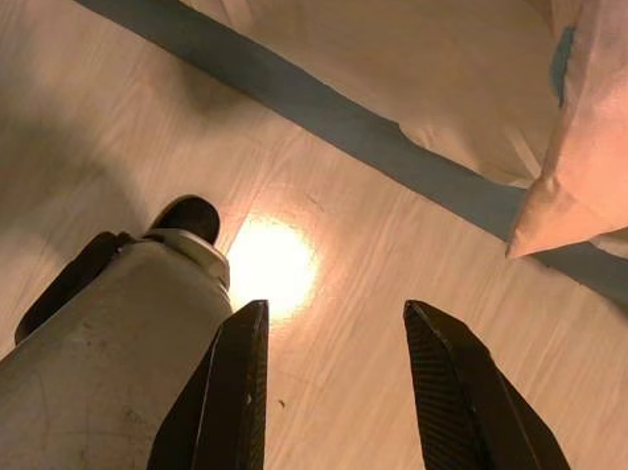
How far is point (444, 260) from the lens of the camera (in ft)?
2.270

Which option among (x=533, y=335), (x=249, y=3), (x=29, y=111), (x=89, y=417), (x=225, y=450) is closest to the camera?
(x=225, y=450)

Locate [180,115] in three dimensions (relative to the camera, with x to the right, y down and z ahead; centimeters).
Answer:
(-14.9, -13.2, 59.9)

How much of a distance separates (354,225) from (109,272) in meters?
0.489

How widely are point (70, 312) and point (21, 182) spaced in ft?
1.634

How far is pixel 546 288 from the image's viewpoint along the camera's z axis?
0.727 m

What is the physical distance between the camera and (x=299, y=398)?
2.150 feet

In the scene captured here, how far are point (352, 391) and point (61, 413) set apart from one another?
610 mm

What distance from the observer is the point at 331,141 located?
25.22 inches

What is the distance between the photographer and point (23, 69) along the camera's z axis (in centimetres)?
55.9

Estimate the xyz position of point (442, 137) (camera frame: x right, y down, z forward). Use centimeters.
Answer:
(8.7, -6.5, 36.9)

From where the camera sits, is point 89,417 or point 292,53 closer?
point 89,417

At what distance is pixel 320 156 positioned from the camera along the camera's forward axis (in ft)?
2.119

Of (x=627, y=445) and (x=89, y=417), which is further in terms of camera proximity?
(x=627, y=445)

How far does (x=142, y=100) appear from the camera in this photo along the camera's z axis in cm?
58.8

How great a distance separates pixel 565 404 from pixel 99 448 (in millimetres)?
780

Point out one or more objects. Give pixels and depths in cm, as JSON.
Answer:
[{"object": "wood floor", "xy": [31, 95], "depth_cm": 56.3}]

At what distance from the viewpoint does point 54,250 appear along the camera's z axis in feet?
1.903
